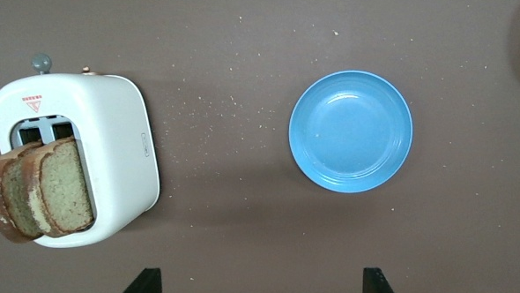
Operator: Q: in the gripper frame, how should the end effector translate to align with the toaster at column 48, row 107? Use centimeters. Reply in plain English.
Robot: 27.6 cm left and 8.7 cm up to line up with the toaster at column 48, row 107.
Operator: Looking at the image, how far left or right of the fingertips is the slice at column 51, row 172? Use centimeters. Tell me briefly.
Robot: About 24.8 cm left.
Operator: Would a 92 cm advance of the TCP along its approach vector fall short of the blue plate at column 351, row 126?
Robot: Nope.
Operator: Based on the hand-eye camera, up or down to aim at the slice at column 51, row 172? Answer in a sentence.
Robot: Move the hand up.
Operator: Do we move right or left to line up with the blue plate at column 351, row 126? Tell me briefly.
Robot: Right, no doubt.
